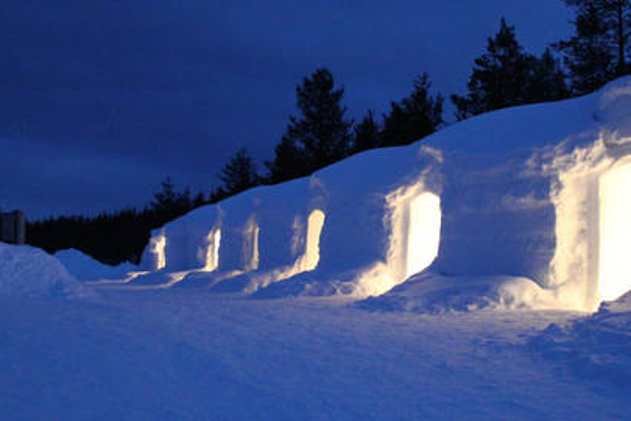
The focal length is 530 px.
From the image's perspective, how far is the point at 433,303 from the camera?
8999mm

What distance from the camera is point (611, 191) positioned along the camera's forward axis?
10.0m

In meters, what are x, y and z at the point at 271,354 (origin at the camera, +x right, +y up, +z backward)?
(-0.45, -1.50, -5.52)

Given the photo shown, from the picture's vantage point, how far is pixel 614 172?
989 centimetres

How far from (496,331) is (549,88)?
866 inches

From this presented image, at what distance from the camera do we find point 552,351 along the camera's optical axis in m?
5.27

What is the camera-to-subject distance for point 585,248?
961 centimetres

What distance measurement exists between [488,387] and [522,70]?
24.7 m

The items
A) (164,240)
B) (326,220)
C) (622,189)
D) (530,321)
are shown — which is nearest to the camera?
(530,321)

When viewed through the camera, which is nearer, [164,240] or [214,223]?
[214,223]

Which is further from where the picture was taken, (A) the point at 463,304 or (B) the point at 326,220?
(B) the point at 326,220

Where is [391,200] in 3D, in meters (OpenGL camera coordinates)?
(1.97, 0.26, -13.47)

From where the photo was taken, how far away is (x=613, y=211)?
33.2ft

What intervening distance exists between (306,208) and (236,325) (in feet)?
34.5

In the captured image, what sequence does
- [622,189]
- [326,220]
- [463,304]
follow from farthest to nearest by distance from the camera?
[326,220] > [622,189] > [463,304]

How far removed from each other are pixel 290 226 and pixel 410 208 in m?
5.68

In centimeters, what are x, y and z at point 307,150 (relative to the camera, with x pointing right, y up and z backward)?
(-50, 409, -3644)

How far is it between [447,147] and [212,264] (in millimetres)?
15570

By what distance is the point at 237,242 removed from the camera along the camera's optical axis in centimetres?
2172

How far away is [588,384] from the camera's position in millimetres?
4290

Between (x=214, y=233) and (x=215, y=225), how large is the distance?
41.7 inches

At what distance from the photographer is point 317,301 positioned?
37.5ft

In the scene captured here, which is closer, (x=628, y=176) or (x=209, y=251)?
(x=628, y=176)
